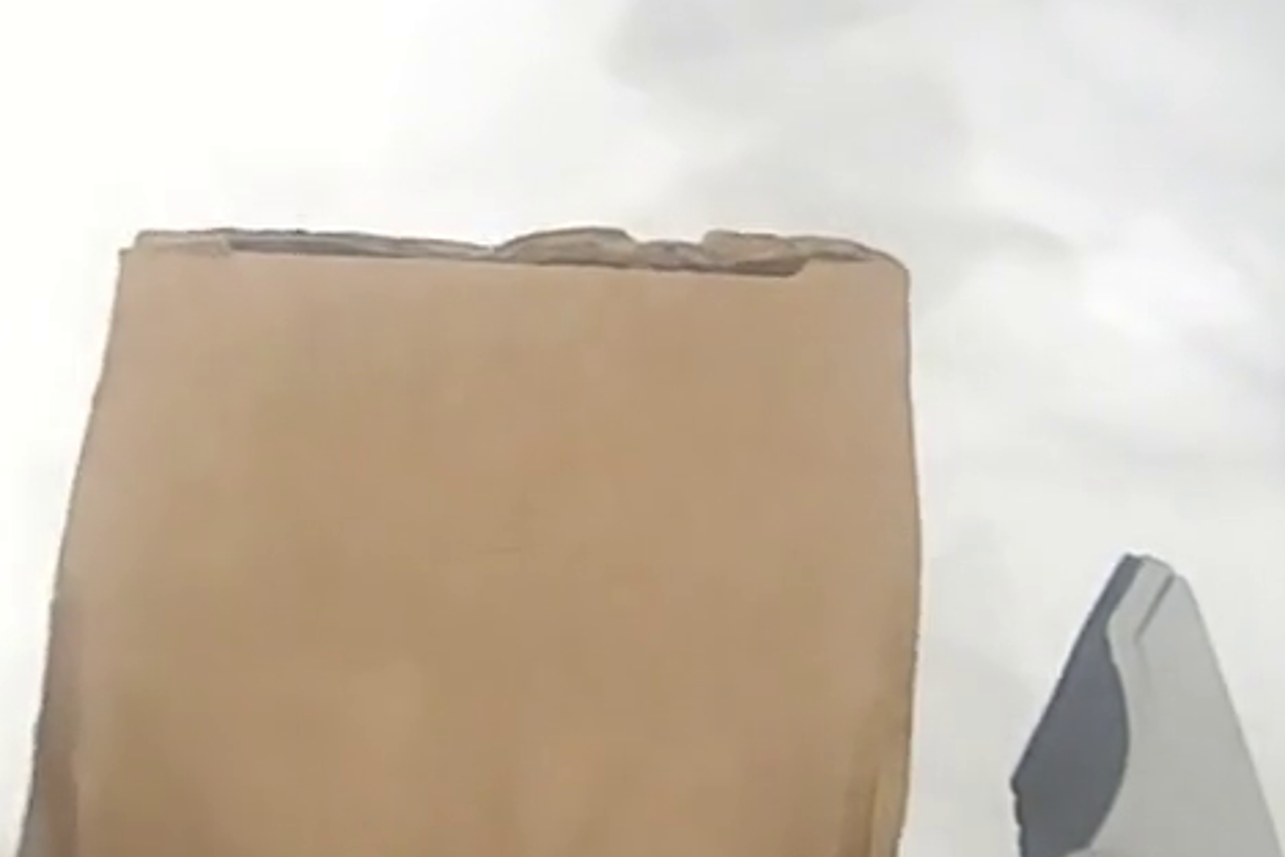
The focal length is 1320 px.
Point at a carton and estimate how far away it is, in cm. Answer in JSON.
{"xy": [476, 690], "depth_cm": 11.8}
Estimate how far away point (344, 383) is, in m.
0.13
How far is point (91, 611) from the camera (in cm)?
12.4
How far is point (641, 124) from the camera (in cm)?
24.3
